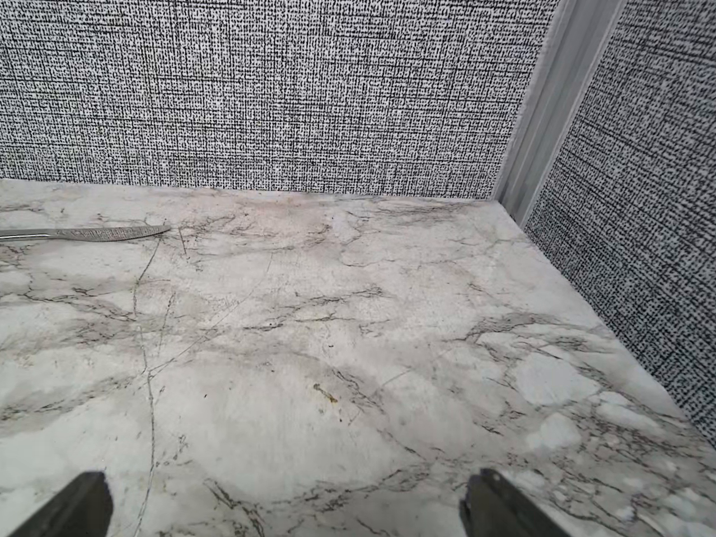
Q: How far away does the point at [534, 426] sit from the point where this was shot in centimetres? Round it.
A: Approximately 26cm.
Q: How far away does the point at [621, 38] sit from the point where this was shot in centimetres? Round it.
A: Approximately 41cm.
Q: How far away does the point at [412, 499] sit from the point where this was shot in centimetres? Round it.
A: Approximately 20cm.
